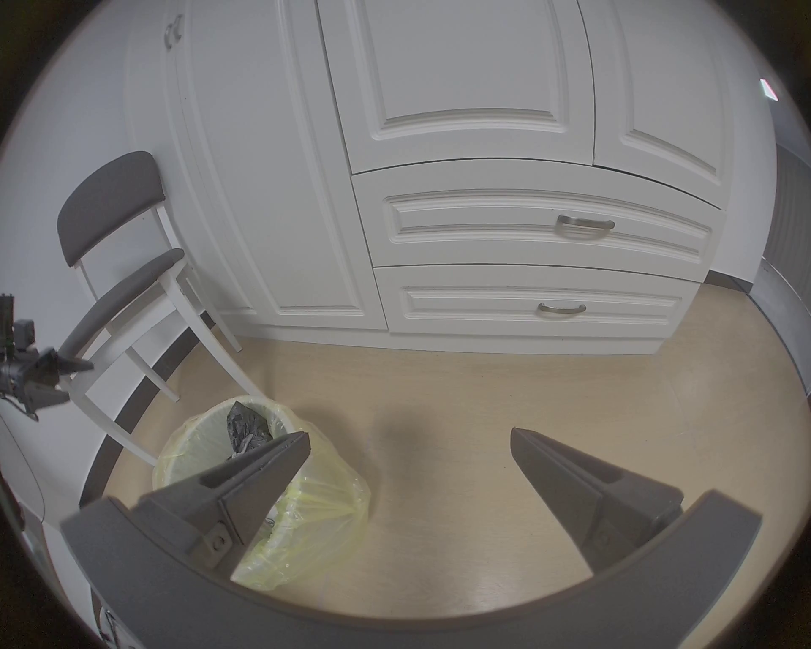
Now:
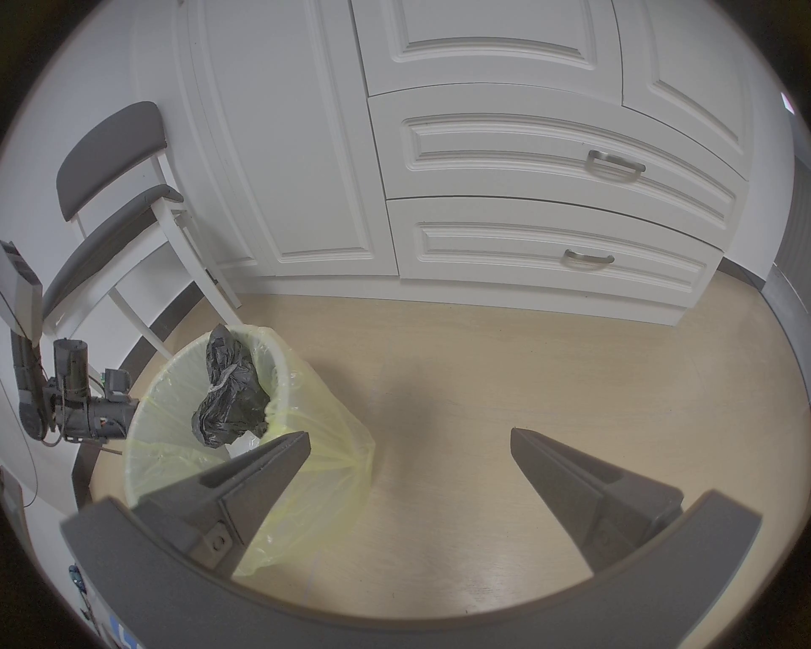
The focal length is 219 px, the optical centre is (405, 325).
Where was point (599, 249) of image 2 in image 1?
[572, 300]
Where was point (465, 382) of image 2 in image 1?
[450, 428]
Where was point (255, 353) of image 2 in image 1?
[272, 426]
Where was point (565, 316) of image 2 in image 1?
[544, 357]
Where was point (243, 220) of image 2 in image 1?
[242, 275]
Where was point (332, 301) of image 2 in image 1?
[328, 349]
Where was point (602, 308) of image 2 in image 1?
[579, 348]
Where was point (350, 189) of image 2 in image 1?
[340, 256]
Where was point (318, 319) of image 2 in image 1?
[316, 367]
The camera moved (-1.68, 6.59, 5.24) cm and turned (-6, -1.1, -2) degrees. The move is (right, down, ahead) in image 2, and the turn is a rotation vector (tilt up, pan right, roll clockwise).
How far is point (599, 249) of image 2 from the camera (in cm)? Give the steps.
Match in image 1: (572, 300)
Lens distortion: too large to triangulate
Depth ≈ 32.0 cm
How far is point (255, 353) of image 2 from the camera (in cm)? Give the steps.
Match in image 1: (272, 426)
Lens distortion: too large to triangulate
Depth ≈ 19.5 cm
